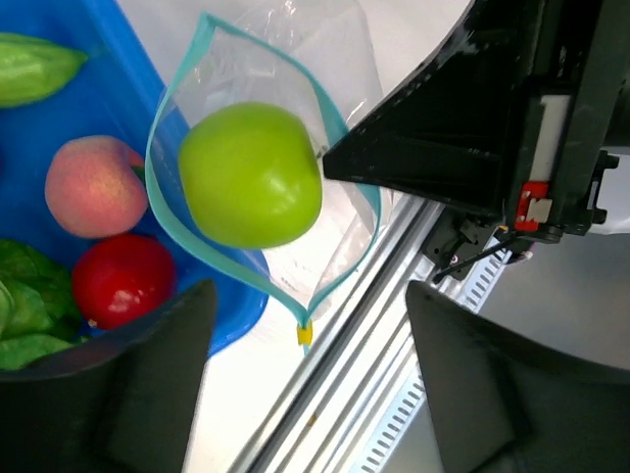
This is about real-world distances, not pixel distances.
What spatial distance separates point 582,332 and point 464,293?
0.739 ft

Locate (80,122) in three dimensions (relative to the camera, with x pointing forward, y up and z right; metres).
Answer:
(0.335, 0.097, -0.198)

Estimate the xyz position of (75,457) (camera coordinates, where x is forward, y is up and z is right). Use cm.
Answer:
(6.5, -3.6, -3.9)

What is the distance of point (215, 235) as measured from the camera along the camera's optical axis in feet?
0.683

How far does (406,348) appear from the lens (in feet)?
1.524

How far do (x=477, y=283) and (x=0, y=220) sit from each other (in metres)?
0.492

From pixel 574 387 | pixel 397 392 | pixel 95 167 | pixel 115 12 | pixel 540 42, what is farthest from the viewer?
pixel 397 392

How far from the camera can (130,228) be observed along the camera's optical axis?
12.11 inches

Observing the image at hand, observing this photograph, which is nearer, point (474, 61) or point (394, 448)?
point (474, 61)

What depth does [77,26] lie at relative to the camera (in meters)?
0.287

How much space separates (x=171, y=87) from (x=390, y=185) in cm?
11.4

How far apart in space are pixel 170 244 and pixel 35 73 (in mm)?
162

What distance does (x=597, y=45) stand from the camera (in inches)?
4.14

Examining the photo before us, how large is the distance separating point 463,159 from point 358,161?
4.5 cm

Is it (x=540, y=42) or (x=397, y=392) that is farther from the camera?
(x=397, y=392)

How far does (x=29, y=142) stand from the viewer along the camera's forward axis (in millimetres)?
324

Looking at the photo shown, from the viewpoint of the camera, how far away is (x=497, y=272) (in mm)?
502

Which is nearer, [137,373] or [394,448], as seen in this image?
[137,373]

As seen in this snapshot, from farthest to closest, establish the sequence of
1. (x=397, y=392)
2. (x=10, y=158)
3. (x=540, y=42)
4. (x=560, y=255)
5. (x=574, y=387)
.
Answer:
(x=560, y=255) > (x=397, y=392) > (x=10, y=158) > (x=540, y=42) > (x=574, y=387)

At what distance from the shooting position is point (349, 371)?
0.442 meters

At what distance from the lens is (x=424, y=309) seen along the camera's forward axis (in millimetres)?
128

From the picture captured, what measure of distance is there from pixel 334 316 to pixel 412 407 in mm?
157

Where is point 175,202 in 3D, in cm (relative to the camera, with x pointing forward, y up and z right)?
(23.5, 2.0, -8.3)
